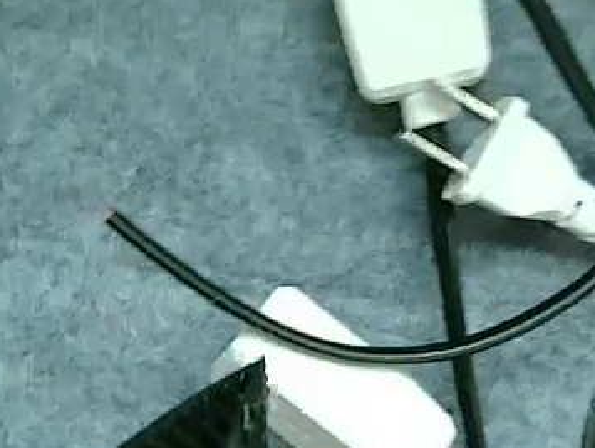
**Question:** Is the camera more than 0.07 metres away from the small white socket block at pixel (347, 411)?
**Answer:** yes

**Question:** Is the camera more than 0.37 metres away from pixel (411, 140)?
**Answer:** no

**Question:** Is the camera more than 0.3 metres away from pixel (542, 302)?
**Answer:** no

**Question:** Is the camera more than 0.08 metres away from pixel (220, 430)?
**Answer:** yes

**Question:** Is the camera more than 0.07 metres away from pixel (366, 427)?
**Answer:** yes

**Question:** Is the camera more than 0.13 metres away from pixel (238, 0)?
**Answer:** yes

